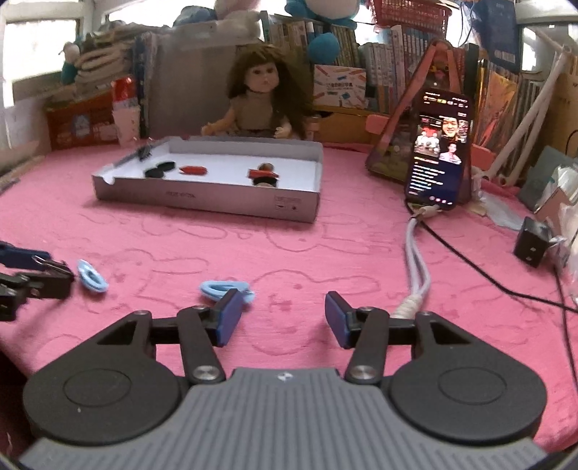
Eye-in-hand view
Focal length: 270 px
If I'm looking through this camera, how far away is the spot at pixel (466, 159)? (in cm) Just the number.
30.0
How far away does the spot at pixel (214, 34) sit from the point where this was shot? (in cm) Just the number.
50.3
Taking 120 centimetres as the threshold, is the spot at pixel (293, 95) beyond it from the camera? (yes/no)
No.
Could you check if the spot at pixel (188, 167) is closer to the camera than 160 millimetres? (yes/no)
No.
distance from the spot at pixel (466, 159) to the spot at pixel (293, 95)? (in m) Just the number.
0.348
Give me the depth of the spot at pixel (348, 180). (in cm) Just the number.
40.1
